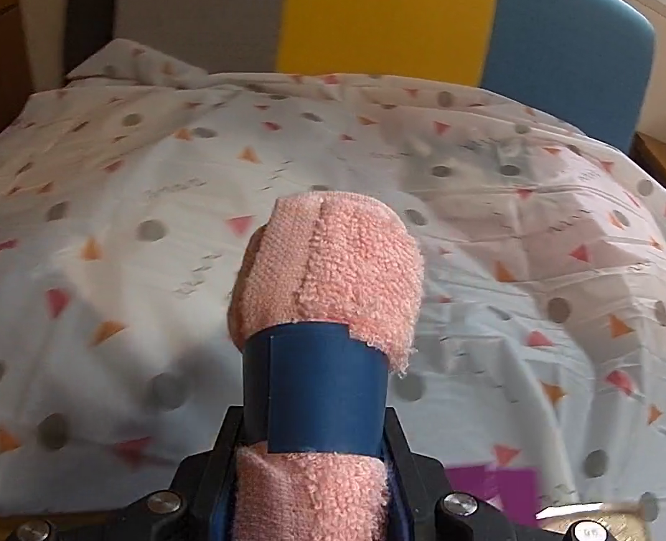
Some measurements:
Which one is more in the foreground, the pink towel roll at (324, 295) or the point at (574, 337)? The nearer one is the pink towel roll at (324, 295).
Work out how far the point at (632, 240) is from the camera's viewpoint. It's roughly 48.3 centimeters from the lens.
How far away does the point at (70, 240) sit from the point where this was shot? Around 40.0 centimeters.
